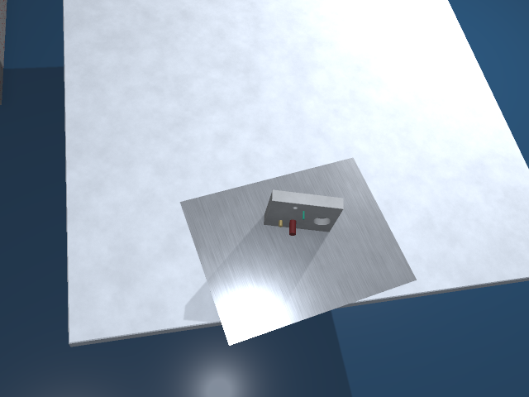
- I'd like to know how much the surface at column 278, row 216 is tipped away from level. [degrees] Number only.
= 90
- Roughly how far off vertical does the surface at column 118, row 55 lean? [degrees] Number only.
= 90
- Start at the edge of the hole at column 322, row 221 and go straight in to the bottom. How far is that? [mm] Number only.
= 16
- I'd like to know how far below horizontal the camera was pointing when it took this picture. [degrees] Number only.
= 60
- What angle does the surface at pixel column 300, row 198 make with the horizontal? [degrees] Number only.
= 0
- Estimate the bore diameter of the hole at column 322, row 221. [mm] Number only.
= 38
